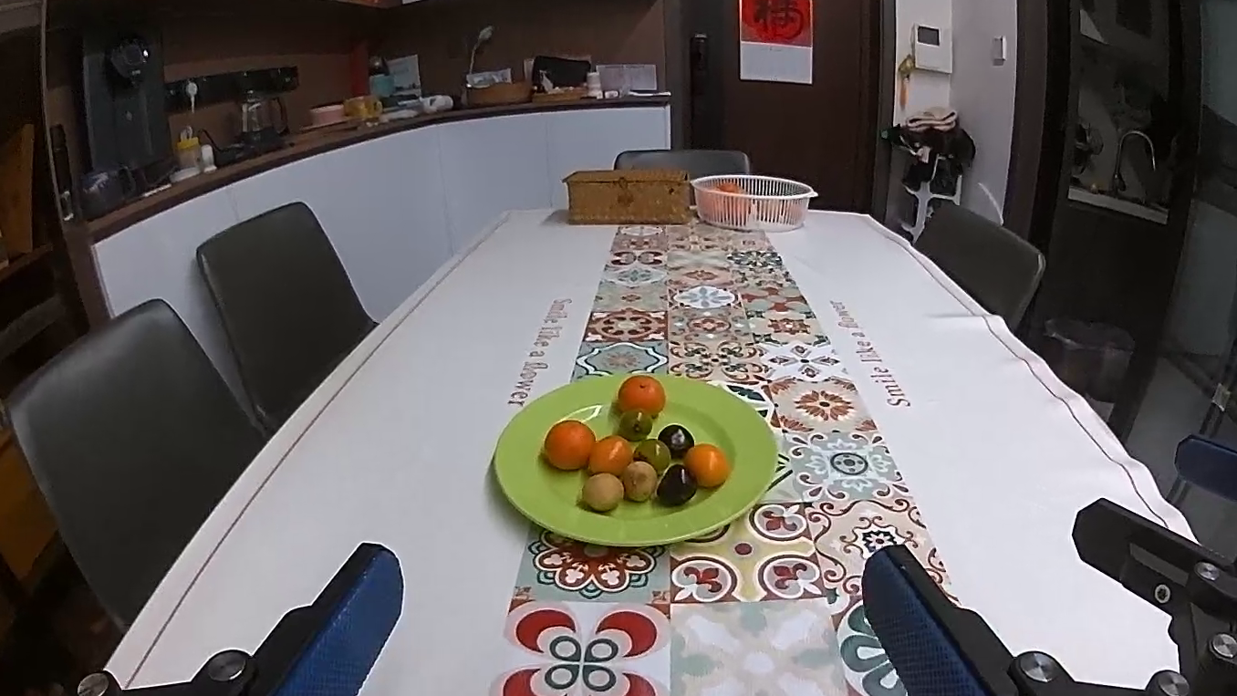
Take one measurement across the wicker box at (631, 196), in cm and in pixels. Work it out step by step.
True size ≈ 24.7 cm
Edges: (568, 196), (688, 196)
Size in the image = 688 − 568 = 120 px
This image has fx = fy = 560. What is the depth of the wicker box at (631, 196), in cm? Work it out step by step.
Distance = focal length × true size ÷ size in the image = 560 × 24.7 ÷ 120 = 115.3 cm
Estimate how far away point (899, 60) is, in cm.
190.6
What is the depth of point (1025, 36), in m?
1.285
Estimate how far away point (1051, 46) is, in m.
1.256
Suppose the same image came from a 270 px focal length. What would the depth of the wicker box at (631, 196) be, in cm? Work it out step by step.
Distance = focal length × true size ÷ size in the image = 270 × 24.7 ÷ 120 = 55.6 cm
